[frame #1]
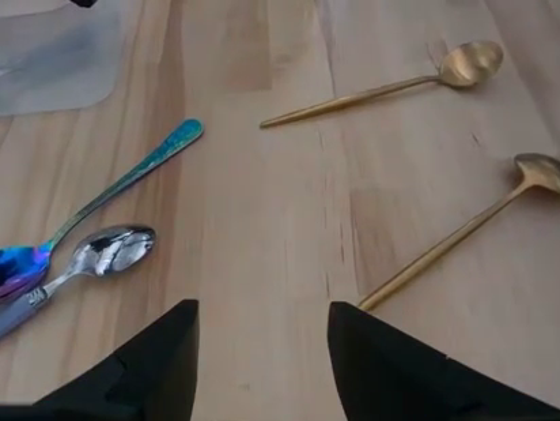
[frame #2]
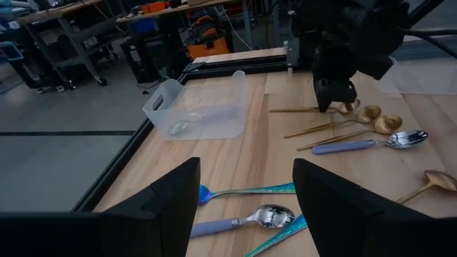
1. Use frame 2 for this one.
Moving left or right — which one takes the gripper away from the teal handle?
Left.
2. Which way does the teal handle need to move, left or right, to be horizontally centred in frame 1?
Right.
